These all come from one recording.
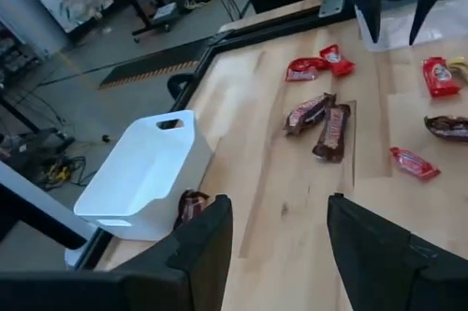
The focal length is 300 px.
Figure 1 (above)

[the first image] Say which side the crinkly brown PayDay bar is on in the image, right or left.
right

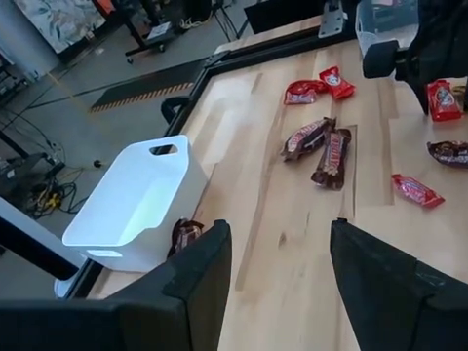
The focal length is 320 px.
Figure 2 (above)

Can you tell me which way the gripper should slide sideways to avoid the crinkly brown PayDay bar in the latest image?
left

